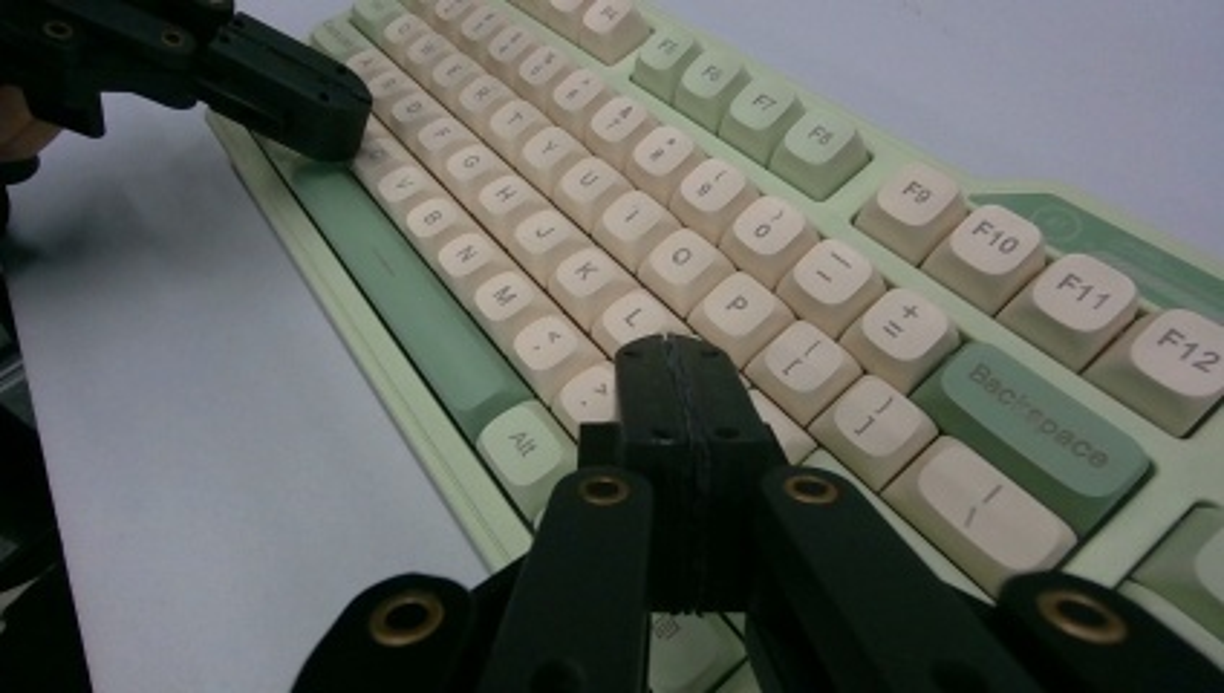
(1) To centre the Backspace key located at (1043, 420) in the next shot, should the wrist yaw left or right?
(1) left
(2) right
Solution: (2) right
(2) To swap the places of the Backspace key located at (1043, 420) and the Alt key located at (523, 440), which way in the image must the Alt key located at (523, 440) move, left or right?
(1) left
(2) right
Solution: (2) right
